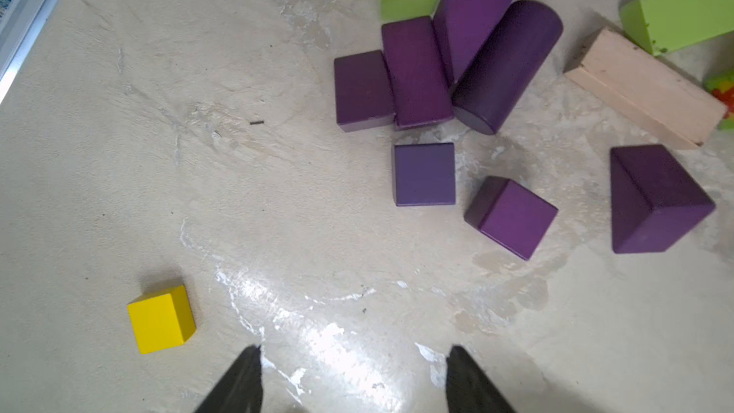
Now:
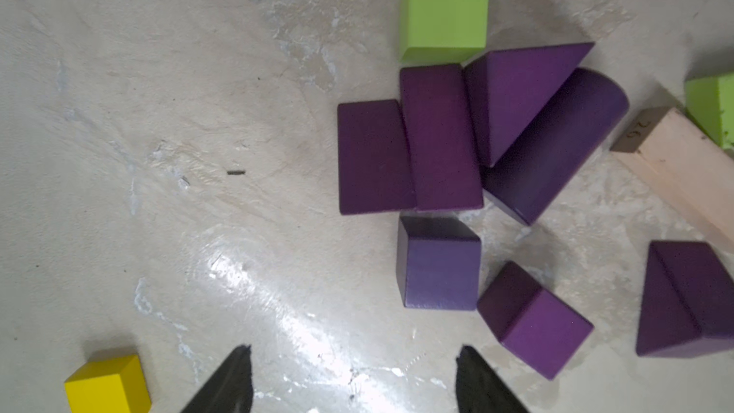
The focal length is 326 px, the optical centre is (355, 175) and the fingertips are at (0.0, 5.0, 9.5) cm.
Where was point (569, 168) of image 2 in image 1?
[522, 80]
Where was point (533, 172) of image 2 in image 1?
[490, 83]
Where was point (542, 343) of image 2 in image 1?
[515, 227]
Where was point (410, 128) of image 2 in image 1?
[391, 68]
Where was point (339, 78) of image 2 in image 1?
[333, 39]
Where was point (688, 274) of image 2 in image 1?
[644, 169]
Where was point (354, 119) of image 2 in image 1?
[347, 68]
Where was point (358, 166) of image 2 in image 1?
[350, 93]
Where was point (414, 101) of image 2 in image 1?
[393, 46]
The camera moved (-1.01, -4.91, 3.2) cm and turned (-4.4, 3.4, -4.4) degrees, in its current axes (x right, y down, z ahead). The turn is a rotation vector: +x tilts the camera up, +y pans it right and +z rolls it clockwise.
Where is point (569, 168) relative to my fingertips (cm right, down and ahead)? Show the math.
In image 1: (522, 80)
Lens distortion: small
Corrected for the turn = (522, 80) rotated by (4.4, -3.4, 4.4) degrees = (510, 68)
Parallax in y = 68 − 168 = -100 px
Pixels from centre = 68 − 175 = -107 px
Depth = (focal length × move down − pixels from centre × move ahead) ÷ parallax = (326 × (-4.91) − (-107) × 3.2) ÷ (-100) = (-1600.66 − (-342.4)) ÷ (-100) = -1258.26 ÷ (-100) = 12.6 cm
Right of the camera = (x − centre x) × depth ÷ focal length = (569 − 355) × 12.6 ÷ 326 = 8.3 cm
Down from the camera = (y − centre y) × depth ÷ focal length = (168 − 175) × 12.6 ÷ 326 = -0.3 cm
From the fingertips = (right, down, depth) − fingertips = (8.3, -0.3, 12.6) − (0.0, 5.0, 9.5) = (8.3, -5.3, 3.1) cm
If I closed now, would that point be between the fingertips? no
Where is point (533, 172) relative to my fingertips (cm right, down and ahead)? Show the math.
In image 1: (490, 83)
Lens distortion: small
Corrected for the turn = (490, 83) rotated by (4.4, -3.4, 4.4) degrees = (478, 68)
Parallax in y = 68 − 172 = -104 px
Pixels from centre = 68 − 175 = -107 px
Depth = (focal length × move down − pixels from centre × move ahead) ÷ parallax = (326 × (-4.91) − (-107) × 3.2) ÷ (-104) = (-1600.66 − (-342.4)) ÷ (-104) = -1258.26 ÷ (-104) = 12.1 cm
Right of the camera = (x − centre x) × depth ÷ focal length = (533 − 355) × 12.1 ÷ 326 = 6.6 cm
Down from the camera = (y − centre y) × depth ÷ focal length = (172 − 175) × 12.1 ÷ 326 = -0.1 cm
From the fingertips = (right, down, depth) − fingertips = (6.6, -0.1, 12.1) − (0.0, 5.0, 9.5) = (6.6, -5.1, 2.6) cm
If I closed now, would that point be between the fingertips? no
